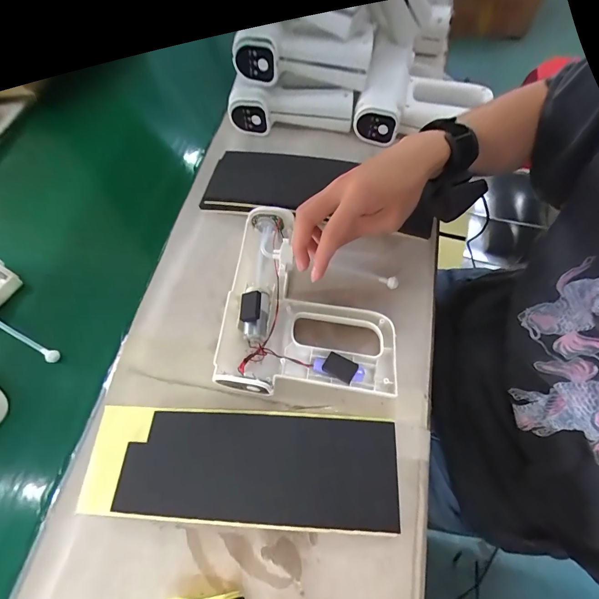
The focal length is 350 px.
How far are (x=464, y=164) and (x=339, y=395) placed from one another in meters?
0.268

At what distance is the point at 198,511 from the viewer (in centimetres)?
31.1

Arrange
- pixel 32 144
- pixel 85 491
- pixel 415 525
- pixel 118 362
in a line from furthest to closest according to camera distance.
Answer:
pixel 32 144 > pixel 118 362 > pixel 85 491 > pixel 415 525

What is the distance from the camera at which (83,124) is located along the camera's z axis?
652 mm

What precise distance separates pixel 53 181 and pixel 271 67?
0.685 m

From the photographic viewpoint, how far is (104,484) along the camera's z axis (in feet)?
1.112

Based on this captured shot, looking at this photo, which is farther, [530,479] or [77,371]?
[77,371]

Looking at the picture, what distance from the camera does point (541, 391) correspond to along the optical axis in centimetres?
36.7

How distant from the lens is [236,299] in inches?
15.69

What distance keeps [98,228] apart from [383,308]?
1.009 meters

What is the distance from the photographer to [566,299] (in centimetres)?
38.8

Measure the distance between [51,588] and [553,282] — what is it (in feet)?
1.911

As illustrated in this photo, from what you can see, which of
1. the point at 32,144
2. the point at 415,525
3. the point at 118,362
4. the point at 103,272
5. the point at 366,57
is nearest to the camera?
the point at 415,525

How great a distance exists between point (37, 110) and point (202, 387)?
0.613 meters

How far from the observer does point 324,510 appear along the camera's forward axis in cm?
31.8

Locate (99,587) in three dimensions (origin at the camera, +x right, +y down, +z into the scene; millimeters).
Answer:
(-172, 248, 305)

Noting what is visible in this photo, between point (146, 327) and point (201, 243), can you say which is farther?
point (201, 243)

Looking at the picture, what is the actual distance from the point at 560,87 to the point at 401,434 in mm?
388

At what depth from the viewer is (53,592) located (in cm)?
30.5

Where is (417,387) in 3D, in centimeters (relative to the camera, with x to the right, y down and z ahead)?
(12.1, 9.0, 36.3)

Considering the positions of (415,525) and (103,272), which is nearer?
(415,525)

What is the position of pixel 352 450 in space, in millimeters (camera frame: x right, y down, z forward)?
(50, 144, 337)

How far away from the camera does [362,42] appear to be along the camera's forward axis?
0.451 metres
